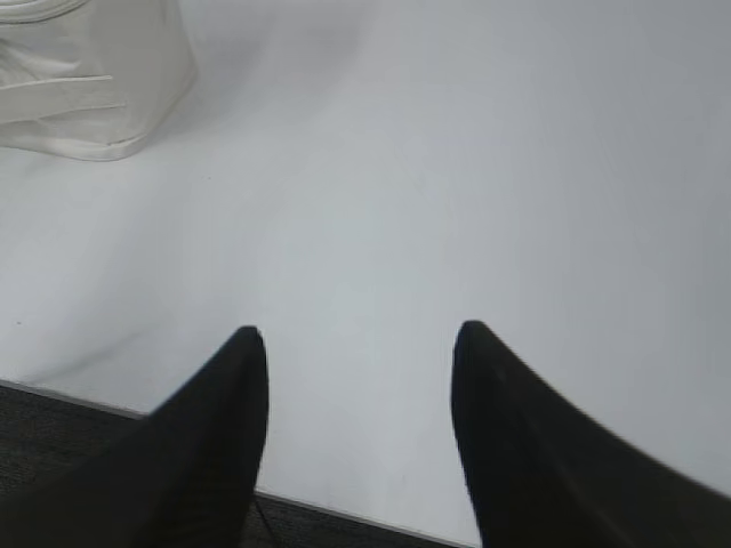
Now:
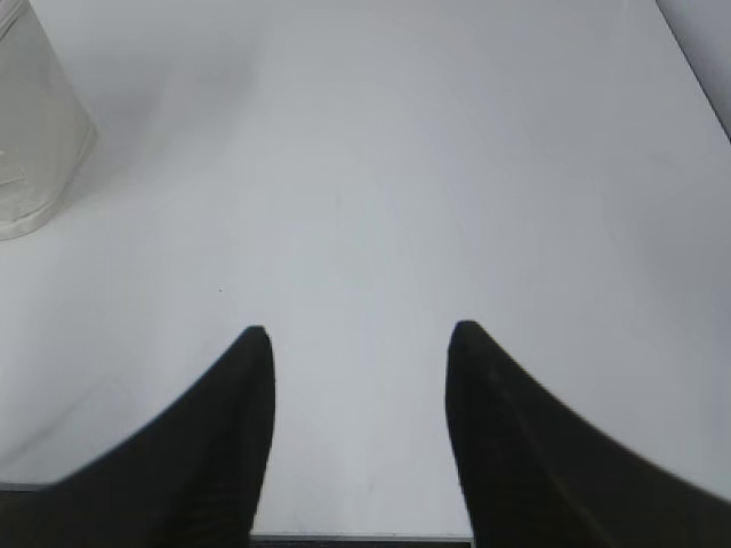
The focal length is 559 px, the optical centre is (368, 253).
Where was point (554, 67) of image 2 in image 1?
[674, 87]
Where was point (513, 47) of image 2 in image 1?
[633, 58]
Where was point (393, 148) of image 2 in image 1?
[487, 142]
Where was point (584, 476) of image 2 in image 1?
on the gripper
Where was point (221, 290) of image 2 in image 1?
[290, 252]
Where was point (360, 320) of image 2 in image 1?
[422, 310]
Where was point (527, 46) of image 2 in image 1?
[648, 59]
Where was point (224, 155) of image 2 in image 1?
[316, 118]
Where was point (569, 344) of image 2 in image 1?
[635, 381]
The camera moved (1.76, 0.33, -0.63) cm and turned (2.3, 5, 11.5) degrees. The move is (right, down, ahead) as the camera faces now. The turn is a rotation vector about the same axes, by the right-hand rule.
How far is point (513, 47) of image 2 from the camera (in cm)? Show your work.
Match in image 1: (633, 58)
Lens distortion: small
Without the rotation = (633, 58) rotated by (-2.3, -5, -11.5) degrees = (533, 47)
Shift in x = 533 − 513 = 20 px
Pixels from centre = 533 − 368 = 165 px
Depth = (focal length × move right − pixels from centre × move ahead) ÷ shift = (559 × 1.76 − 165 × (-0.63)) ÷ 20 = (983.84 − (-103.95)) ÷ 20 = 1087.79 ÷ 20 = 54.4 cm
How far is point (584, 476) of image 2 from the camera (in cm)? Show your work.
Match in image 1: it moves with the camera, so can't triangulate
Depth ≈ 6.7 cm
